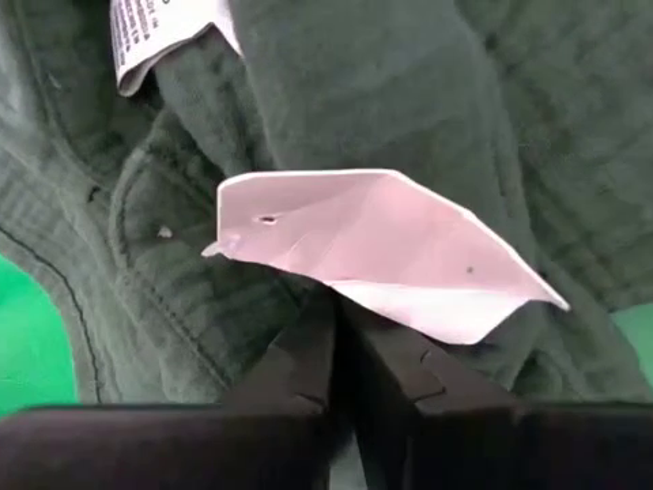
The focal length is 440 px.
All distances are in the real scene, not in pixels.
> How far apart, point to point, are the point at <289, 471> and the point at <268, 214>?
about 5.5 centimetres
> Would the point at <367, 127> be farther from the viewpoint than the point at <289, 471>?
yes
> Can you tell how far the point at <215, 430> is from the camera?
about 3.3 centimetres
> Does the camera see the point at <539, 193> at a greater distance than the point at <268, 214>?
yes
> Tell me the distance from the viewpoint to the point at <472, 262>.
about 8.6 centimetres
